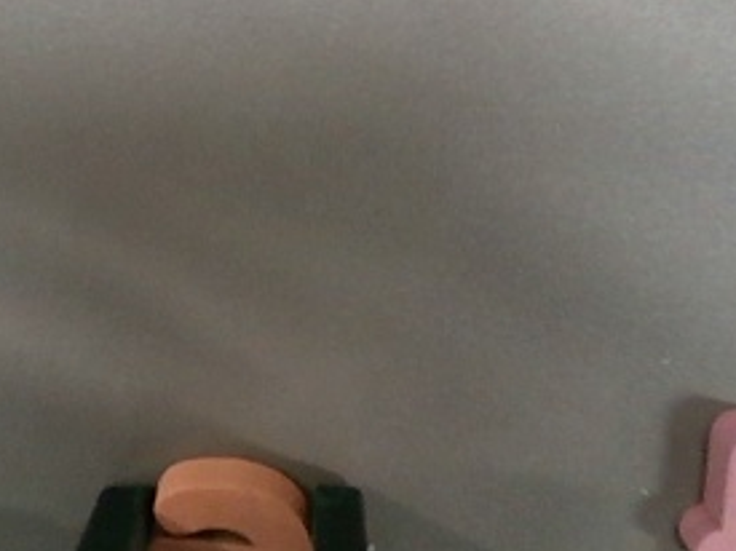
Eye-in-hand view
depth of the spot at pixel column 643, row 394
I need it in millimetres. 159
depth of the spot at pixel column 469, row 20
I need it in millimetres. 137
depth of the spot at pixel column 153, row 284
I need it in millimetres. 146
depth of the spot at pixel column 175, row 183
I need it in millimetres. 141
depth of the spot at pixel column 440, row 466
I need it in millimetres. 160
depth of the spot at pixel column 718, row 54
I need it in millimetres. 142
